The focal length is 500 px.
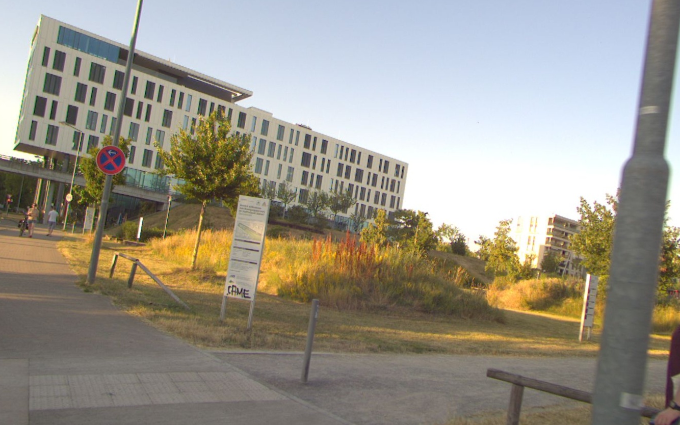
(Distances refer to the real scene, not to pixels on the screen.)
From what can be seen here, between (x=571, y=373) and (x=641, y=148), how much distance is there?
8605 mm

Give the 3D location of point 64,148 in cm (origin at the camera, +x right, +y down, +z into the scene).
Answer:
(-4047, -898, 7513)

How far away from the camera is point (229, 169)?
54.5ft

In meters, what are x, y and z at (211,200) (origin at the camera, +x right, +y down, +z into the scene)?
(-4.16, -0.38, 16.46)

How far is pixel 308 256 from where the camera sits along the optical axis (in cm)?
1762

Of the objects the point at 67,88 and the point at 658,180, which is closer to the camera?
the point at 658,180

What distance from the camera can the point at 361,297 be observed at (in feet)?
46.9

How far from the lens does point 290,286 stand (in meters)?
15.0

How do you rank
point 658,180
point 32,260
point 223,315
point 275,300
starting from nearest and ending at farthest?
point 658,180, point 223,315, point 275,300, point 32,260

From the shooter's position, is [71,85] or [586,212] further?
[71,85]

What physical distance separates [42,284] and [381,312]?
26.5 feet

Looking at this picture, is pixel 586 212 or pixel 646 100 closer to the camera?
pixel 646 100

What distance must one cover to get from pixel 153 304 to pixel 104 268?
7.37m

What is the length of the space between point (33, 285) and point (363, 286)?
868 cm

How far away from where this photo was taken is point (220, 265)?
1963 centimetres

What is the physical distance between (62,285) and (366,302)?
7.52 m

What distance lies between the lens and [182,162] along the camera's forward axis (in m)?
15.6

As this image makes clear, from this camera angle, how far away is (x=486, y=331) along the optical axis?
542 inches

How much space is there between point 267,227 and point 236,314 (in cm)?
269

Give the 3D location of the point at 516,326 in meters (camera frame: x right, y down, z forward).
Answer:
(6.31, 3.94, 17.76)

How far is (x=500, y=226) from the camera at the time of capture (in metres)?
43.7

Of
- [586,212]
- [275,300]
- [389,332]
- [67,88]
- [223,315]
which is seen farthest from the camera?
[67,88]

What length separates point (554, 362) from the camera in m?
10.3
